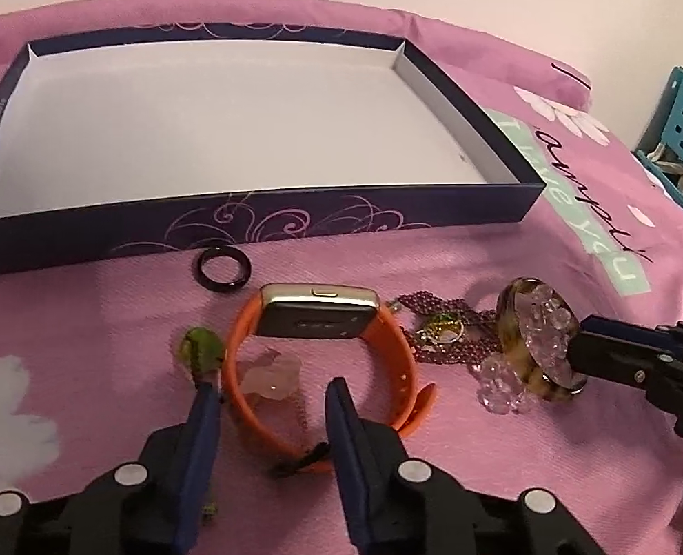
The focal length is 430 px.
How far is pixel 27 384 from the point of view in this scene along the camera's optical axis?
0.364 feet

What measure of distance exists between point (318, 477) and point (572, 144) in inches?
15.58

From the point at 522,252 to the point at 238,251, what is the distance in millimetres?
157

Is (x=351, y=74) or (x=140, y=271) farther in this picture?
(x=351, y=74)

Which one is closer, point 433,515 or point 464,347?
point 433,515

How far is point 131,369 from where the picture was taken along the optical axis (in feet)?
0.419

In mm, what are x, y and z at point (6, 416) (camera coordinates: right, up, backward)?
(-108, -46, -101)

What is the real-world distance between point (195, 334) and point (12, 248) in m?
0.081

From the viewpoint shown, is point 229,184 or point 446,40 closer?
point 229,184

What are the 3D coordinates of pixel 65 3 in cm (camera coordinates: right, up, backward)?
(-21.3, 23.0, -23.8)

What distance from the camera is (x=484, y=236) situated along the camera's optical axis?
0.225m

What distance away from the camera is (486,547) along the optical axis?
6.6cm

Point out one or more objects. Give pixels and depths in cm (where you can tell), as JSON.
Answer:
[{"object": "dark blue box", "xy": [239, 228], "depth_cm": 16.5}, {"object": "pink stone", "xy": [273, 376], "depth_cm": 13.5}, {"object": "black ring", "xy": [222, 269]}, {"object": "pink daisy-print cover", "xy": [60, 325], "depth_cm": 12.8}, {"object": "orange watch", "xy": [394, 366], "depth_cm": 15.1}, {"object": "small green pendant", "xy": [201, 352], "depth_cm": 12.9}]

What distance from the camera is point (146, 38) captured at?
238 mm

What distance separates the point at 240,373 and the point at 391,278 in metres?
0.080

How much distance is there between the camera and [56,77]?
216 millimetres

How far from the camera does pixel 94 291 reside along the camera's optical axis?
14.1 centimetres

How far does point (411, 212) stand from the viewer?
0.649 feet
